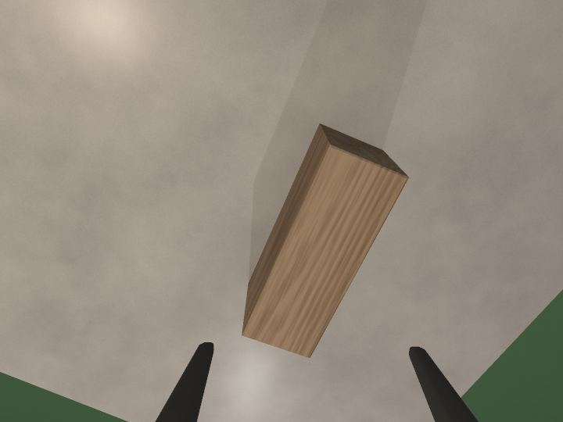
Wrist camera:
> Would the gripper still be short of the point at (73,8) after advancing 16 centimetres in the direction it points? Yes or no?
no
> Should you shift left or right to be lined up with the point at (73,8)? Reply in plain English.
Should be left.
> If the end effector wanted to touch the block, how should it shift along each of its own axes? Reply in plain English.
0.8 centimetres right, 0.7 centimetres up and 7.5 centimetres forward to reach the block.
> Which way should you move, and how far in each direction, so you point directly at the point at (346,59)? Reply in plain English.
Move 2.4 centimetres right and 9.0 centimetres up to align with the point at (346,59).
